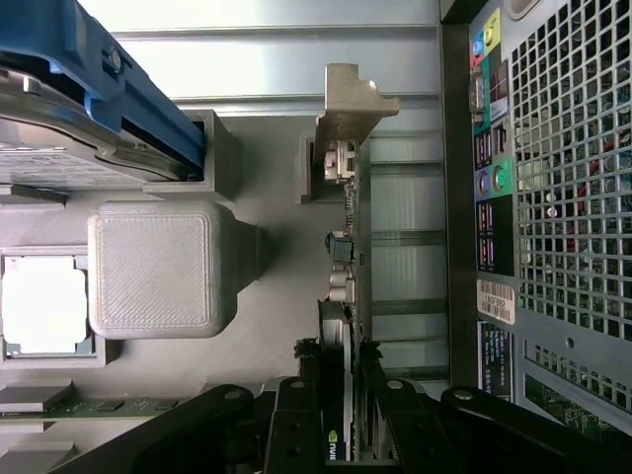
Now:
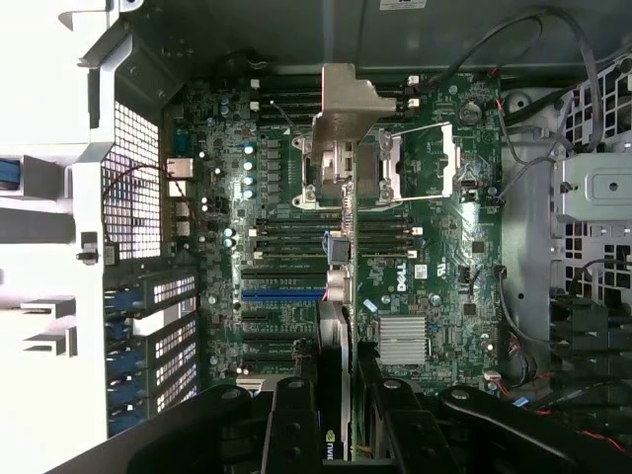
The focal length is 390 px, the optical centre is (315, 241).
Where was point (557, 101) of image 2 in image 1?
out of view
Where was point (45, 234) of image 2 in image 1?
[252, 267]
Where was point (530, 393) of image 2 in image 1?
out of view
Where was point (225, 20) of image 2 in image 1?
out of view
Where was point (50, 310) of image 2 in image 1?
hidden
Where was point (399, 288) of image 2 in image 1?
out of view
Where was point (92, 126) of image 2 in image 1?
out of view
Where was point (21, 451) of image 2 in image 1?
out of view
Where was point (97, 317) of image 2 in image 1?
out of view
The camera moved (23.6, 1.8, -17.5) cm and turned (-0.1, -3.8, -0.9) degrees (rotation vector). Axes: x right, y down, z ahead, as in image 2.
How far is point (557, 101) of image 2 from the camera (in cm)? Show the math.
Match in image 1: out of view, so can't triangulate
Depth: about 37.0 cm
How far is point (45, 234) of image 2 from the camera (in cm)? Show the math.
Match in image 1: (252, 267)
Lens distortion: small
With the camera's turn undone = (252, 267) rotated by (0.1, 3.8, 0.9) degrees = (278, 265)
Parallax in x = 278 - 45 = 233 px
Pixels from centre = 278 - 315 = -37 px
Depth = (focal length * move right - pixels from centre * move ahead) / parallax = (390 * 23.6 - (-37) * (-17.5)) / 233 = (9204 - 647.5) / 233 = 8556.5 / 233 = 36.7 cm
